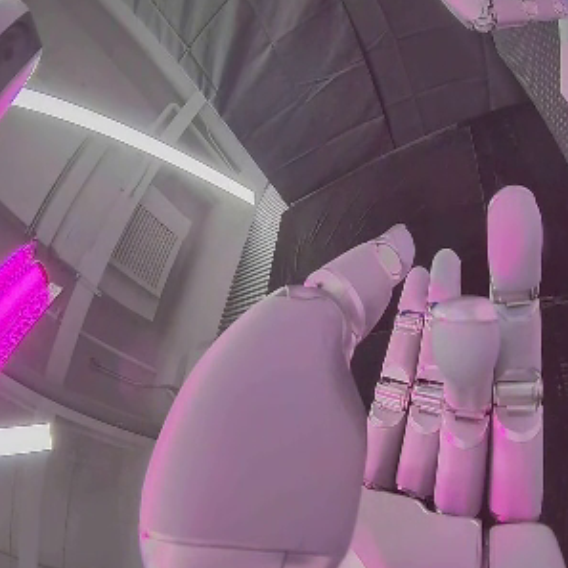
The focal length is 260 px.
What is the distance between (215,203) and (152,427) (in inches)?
59.17

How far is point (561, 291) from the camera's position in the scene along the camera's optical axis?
444mm

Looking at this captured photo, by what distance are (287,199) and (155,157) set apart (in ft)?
2.686

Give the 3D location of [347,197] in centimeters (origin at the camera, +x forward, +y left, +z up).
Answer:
(121.7, -29.3, 34.0)

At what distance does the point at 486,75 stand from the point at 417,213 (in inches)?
22.63

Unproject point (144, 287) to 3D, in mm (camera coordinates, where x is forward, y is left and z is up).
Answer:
(1771, 1004, 7)

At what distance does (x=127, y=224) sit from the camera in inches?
69.03

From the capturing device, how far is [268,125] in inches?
49.42

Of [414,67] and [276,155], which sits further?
[276,155]

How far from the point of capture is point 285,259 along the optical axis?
1.366 meters

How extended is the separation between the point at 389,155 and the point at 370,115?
18.4 centimetres

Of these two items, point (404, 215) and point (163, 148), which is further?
point (163, 148)

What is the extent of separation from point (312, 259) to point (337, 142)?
19.02 inches

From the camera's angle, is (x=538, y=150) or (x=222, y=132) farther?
(x=222, y=132)

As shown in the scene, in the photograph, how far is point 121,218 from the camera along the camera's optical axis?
5.487ft

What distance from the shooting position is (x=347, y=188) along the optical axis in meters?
1.250

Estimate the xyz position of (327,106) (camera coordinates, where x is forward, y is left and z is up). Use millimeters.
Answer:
(1097, -170, 656)

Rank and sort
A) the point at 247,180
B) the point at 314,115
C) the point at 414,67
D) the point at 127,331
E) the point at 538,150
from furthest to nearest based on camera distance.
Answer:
the point at 247,180, the point at 127,331, the point at 314,115, the point at 414,67, the point at 538,150

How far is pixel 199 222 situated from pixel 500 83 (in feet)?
6.891

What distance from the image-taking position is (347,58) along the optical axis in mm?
922

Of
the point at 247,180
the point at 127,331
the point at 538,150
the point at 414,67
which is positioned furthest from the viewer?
the point at 247,180

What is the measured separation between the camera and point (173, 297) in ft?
6.078

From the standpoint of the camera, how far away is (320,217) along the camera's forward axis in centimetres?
130.7
